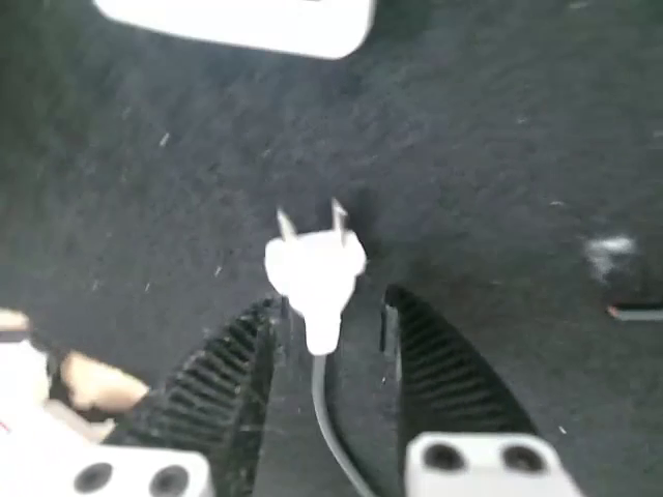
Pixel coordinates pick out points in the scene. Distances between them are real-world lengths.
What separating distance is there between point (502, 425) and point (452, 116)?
0.063 m

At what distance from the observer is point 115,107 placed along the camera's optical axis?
0.115 m

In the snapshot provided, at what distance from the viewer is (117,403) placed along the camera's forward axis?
7.25 inches

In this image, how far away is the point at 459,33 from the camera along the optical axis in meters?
0.095

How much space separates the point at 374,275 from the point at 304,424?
2.80 inches

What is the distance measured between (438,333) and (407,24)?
0.221 feet

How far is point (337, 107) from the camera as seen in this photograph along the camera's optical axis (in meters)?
0.107

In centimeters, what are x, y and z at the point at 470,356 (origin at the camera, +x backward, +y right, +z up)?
(-10.2, 3.2, -2.5)

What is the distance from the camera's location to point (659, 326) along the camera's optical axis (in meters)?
0.124

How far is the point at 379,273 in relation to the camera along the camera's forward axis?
0.129 meters

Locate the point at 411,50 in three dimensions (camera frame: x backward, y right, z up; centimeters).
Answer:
(-9.8, 1.8, 4.0)

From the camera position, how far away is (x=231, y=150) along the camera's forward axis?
0.116 metres

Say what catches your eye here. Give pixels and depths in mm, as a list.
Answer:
- white two-prong plug (313,270): 118 mm

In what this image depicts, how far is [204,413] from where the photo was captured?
3.44 inches

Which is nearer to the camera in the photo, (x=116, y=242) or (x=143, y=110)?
(x=143, y=110)

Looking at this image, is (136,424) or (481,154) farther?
(481,154)

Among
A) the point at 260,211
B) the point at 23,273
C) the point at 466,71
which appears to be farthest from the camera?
the point at 23,273

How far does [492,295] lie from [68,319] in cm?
13.7
